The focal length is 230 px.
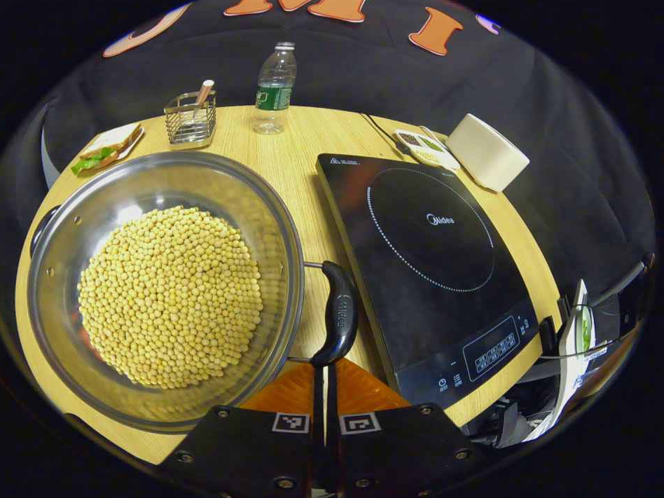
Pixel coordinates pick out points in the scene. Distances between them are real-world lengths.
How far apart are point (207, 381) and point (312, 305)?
12.0 centimetres

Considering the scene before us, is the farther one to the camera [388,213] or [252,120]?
[252,120]

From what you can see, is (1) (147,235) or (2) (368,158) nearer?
(1) (147,235)

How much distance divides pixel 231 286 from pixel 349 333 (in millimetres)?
116

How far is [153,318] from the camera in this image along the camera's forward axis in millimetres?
137

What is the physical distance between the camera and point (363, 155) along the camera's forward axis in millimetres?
367

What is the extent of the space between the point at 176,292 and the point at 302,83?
1.730ft

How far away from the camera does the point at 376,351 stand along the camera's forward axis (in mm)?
176

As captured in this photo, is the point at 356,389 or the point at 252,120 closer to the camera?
the point at 356,389

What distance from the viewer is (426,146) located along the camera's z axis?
1.361ft

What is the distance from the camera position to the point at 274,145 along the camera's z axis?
0.326 meters

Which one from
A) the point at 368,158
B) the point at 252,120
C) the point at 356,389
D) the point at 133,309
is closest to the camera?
the point at 356,389

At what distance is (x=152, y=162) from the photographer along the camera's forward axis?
0.155 metres

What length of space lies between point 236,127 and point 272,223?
1.083 ft

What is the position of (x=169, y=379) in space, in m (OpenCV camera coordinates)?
(-0.130, 0.122, 0.113)

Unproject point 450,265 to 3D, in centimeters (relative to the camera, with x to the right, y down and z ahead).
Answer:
(11.6, 1.8, 19.3)

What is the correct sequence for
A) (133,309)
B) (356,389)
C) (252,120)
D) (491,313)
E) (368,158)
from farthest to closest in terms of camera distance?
1. (252,120)
2. (368,158)
3. (491,313)
4. (133,309)
5. (356,389)

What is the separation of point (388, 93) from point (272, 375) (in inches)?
26.01

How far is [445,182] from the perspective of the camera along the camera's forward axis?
28.1 centimetres

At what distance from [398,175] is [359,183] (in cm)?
6.4

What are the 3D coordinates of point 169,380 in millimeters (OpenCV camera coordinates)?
(-130, 123, 112)

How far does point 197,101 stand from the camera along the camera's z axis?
20.1 centimetres

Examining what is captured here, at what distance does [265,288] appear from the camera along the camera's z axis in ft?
0.579
